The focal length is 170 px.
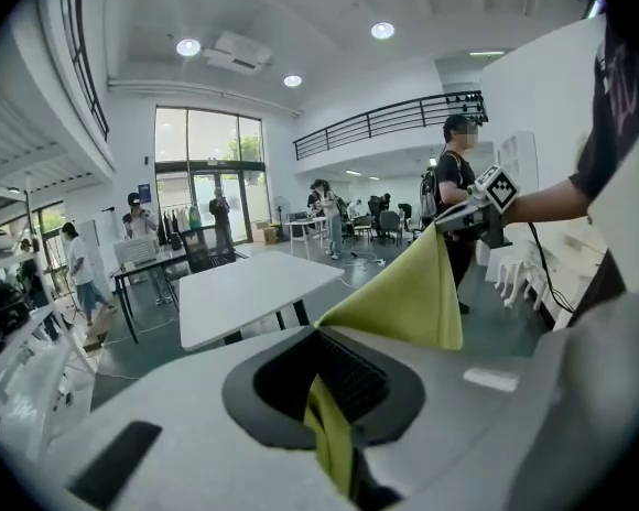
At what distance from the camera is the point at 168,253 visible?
1.567 m

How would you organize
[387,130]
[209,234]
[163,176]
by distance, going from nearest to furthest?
[209,234] < [163,176] < [387,130]

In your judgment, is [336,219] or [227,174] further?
[227,174]

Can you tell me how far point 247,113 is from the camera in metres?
4.026

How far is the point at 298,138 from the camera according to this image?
17.761 feet

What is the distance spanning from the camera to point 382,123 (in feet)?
11.844

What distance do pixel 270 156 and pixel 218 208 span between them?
9.849 feet

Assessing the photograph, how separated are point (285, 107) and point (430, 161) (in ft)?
17.092

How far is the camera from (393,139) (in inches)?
140.57

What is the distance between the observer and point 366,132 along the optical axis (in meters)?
3.960

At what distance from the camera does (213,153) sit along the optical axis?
3.761m

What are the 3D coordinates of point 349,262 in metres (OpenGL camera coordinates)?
(0.541, -0.129, -2.951)

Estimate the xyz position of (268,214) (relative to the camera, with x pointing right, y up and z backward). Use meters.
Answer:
(-1.797, 1.451, -5.575)

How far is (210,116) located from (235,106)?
0.855 metres

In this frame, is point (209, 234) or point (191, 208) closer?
point (209, 234)

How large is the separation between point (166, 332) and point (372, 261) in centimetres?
311.3

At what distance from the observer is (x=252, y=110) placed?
411.2 cm

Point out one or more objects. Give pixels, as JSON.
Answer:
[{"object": "tablecloth", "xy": [333, 435]}]
